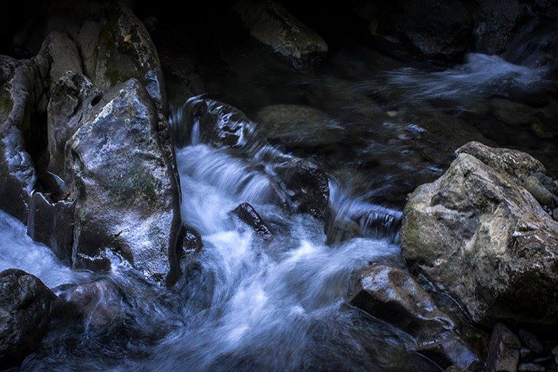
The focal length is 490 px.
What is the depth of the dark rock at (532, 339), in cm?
404.3
